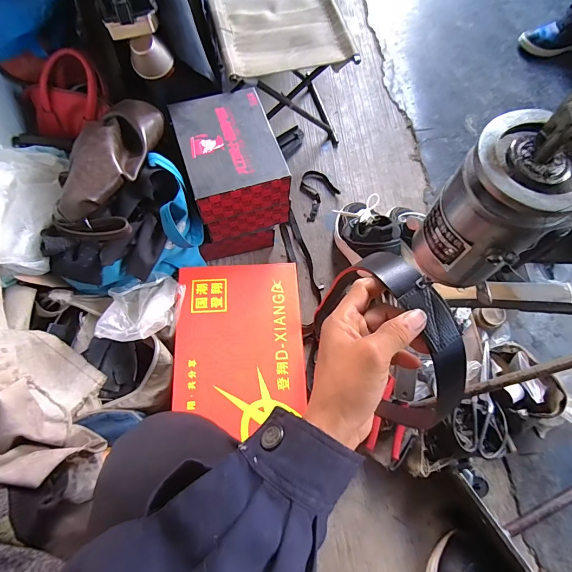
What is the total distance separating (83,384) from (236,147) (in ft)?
1.51

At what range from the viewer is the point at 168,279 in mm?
622

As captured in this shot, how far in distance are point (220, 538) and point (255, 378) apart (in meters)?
0.36

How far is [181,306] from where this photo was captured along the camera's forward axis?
0.60m

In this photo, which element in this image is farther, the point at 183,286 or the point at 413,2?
the point at 413,2

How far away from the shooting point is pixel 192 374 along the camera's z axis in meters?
0.57

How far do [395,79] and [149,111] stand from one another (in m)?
0.68

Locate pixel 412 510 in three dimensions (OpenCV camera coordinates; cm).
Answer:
(21.8, 38.6, 61.7)

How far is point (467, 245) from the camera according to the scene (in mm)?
203

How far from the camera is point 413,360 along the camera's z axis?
13.40 inches

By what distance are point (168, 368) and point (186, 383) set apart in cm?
4.3

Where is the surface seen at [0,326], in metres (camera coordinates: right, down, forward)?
(-0.395, 0.057, 0.496)

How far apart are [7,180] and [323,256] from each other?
0.57m

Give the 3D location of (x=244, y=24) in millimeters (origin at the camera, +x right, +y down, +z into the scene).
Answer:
(-78, -495, 678)

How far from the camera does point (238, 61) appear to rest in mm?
647

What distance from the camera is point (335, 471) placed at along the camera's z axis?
25.4cm

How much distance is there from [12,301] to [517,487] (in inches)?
35.09

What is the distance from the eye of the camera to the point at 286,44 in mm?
664

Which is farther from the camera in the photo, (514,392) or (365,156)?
(365,156)

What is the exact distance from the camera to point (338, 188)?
842mm

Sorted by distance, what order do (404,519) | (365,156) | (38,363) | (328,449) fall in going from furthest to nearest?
(365,156)
(404,519)
(38,363)
(328,449)

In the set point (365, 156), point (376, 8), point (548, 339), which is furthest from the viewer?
point (376, 8)

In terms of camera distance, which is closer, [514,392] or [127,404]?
[127,404]
